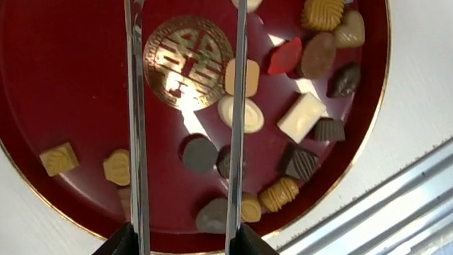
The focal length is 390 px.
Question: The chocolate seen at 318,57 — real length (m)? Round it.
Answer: about 0.04 meters

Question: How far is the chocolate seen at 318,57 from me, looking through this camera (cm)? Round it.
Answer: about 30 centimeters

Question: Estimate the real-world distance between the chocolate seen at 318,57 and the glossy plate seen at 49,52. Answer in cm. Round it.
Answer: about 20 centimeters

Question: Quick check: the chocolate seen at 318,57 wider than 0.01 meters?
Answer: yes

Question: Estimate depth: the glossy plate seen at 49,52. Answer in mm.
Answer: about 290 millimeters

